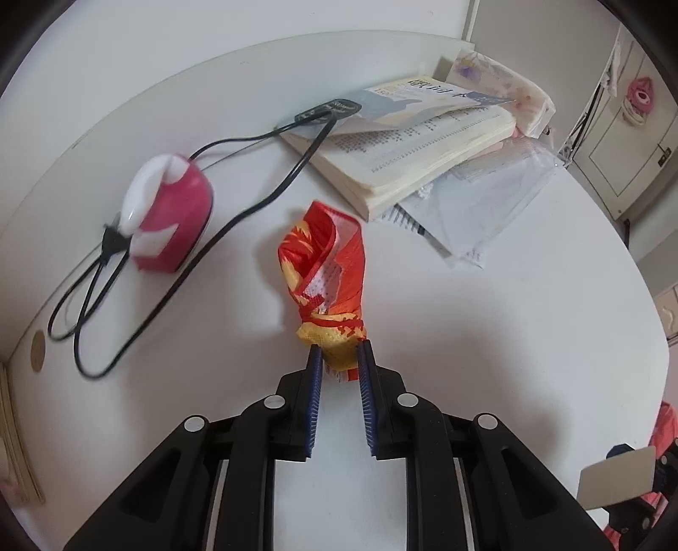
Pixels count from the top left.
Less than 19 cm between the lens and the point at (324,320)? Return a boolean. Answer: true
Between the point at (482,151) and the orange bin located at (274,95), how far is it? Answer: I can't tell, because I don't see any orange bin.
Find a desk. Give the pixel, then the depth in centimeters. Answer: (509,339), 14.6 cm
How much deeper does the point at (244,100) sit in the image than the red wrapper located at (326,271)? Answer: Roughly 4.7 cm.
